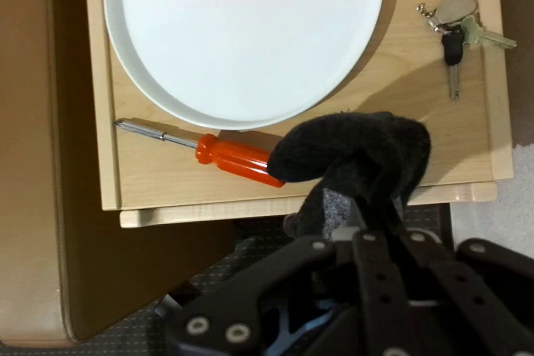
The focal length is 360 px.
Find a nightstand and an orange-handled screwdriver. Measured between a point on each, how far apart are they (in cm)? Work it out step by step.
Nightstand: pixel (161, 184), depth ≈ 35.6 cm
Orange-handled screwdriver: pixel (212, 151), depth ≈ 32.1 cm
Difference across the image ≈ 6.6 cm
Depth difference = 35.6 - 32.1 = 3.5 cm
Straight-line distance = sqrt(difference across the image^2 + depth difference^2) = sqrt(6.6^2 + 3.5^2) = 7.5 cm
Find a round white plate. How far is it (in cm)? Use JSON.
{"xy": [241, 57], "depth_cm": 34.1}
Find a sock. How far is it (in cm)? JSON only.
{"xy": [350, 148], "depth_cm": 15.2}
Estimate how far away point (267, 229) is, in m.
1.116
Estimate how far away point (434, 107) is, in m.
0.328
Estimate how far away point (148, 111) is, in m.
0.358
